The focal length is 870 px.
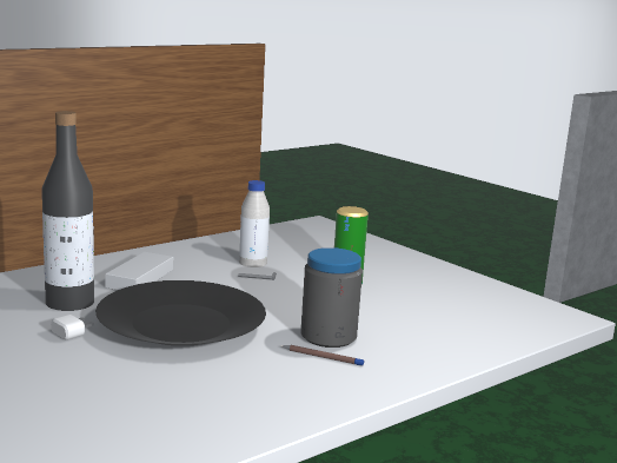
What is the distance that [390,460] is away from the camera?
2756mm

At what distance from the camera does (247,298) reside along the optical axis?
135.3 centimetres

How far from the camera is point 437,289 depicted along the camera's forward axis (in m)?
1.513

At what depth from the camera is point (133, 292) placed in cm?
135.3

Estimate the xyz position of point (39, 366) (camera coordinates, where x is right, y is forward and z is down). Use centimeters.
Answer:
(-35.7, 112.6, 18.0)

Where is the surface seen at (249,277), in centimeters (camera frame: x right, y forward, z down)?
(-10.4, 150.7, 8.0)

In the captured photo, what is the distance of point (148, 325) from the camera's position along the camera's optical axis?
1.271 meters

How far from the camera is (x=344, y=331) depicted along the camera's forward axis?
124.1 cm

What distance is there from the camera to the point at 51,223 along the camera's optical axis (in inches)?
50.23

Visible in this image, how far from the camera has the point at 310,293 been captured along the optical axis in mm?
1235

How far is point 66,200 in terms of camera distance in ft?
4.144

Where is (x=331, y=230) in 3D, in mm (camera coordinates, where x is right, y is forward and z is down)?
(47, 1817, -2)
